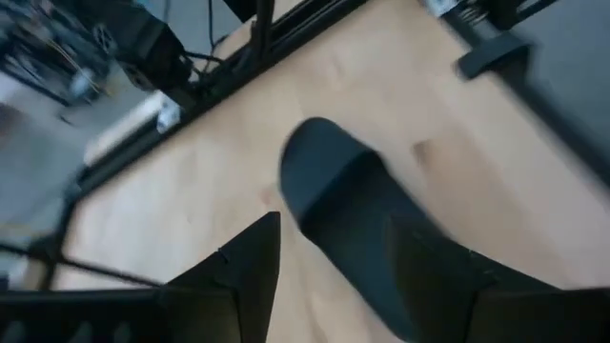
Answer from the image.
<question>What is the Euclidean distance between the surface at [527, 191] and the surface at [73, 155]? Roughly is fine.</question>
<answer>Around 360cm</answer>
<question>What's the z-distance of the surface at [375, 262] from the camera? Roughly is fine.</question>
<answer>Around 23cm</answer>
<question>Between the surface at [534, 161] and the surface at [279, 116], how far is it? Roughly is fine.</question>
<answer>Around 29cm</answer>
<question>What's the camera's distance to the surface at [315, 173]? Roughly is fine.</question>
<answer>Around 27cm</answer>
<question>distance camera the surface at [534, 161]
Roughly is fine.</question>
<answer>Around 23cm</answer>
